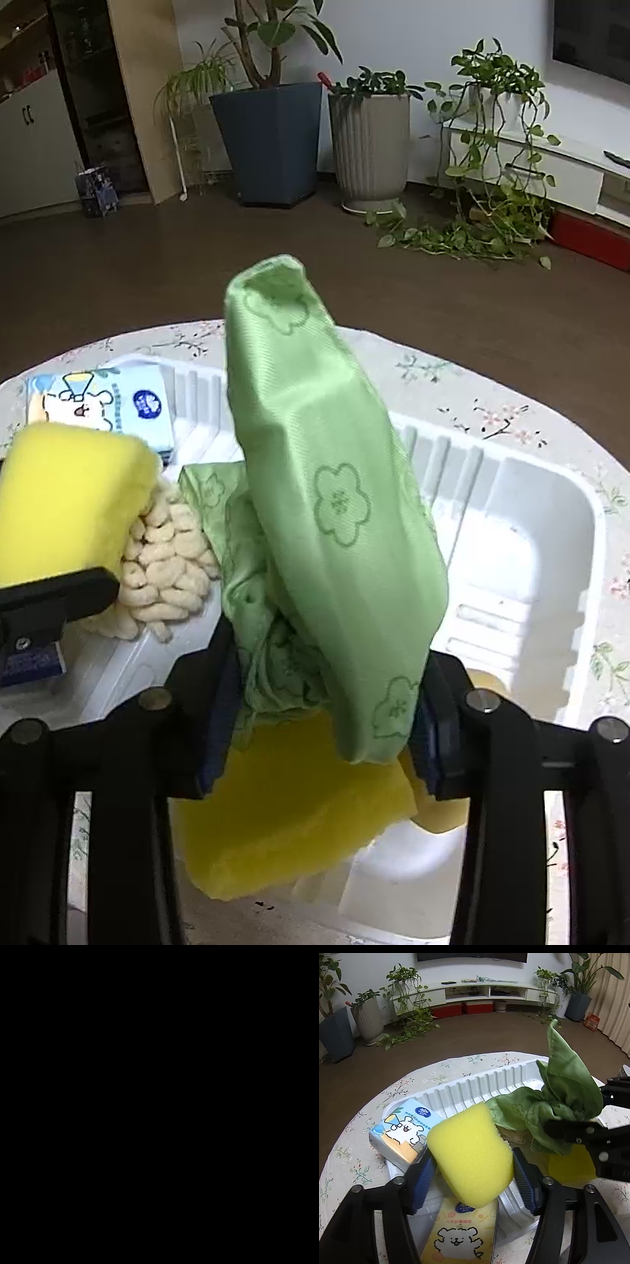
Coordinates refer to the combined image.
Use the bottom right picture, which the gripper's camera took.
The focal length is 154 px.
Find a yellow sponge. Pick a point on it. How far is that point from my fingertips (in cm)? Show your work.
Where the fingertips would meet: at (472, 1151), depth ~ 13.1 cm
Yellow sponge: at (470, 1154), depth ~ 9.9 cm
Forward = object depth - fingertip depth = 9.9 - 13.1 = -3.2 cm
Right of the fingertips ~ -0.1 cm
Down from the fingertips ~ -0.6 cm
Distance = sqrt(forward**2 + right**2 + down**2) = sqrt((-3.2)**2 + (-0.1)**2 + (-0.6)**2) = 3.3 cm
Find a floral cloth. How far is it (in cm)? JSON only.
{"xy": [350, 1159], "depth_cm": 16.0}
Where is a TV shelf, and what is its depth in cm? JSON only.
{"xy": [474, 993], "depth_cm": 142.7}
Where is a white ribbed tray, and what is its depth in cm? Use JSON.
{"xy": [474, 1088], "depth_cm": 21.6}
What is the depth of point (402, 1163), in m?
0.127
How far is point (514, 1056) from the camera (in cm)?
28.6
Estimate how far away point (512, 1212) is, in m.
0.134
